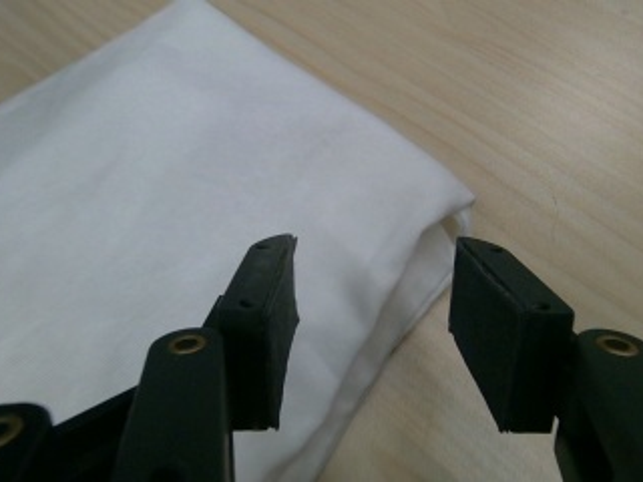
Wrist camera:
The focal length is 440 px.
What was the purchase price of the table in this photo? The photo cannot show this.
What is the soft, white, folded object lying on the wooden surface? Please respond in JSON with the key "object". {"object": "cloth"}
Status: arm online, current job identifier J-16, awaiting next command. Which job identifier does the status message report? J-16
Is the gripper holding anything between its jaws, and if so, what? The gripper's jaws are open and do not appear to be gripping anything.
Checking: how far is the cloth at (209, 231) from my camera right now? Around 14.3 centimetres.
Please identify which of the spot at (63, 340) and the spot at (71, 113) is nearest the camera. Closer: the spot at (63, 340)
